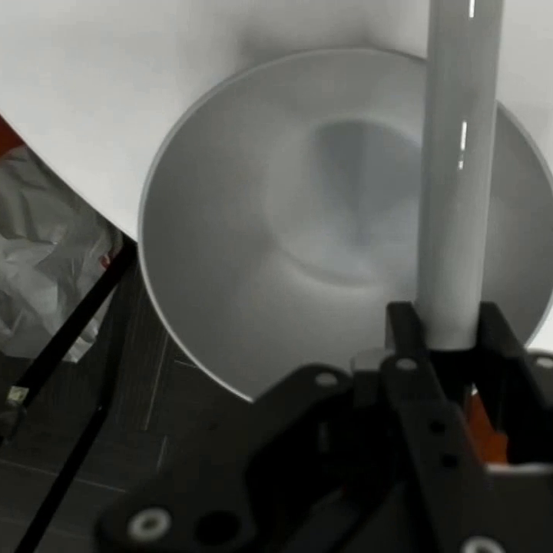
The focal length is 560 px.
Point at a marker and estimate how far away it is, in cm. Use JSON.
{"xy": [460, 173], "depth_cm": 14.6}
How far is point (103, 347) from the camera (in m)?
1.331
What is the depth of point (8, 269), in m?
0.885
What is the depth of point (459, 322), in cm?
15.6
